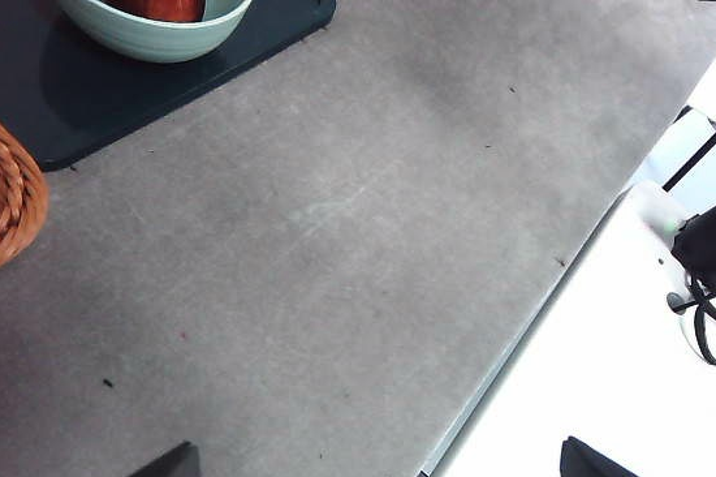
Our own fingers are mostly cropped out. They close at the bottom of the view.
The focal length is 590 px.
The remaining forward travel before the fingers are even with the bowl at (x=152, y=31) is 24 centimeters.
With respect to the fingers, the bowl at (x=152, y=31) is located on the left.
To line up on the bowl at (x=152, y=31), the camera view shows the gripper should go up.
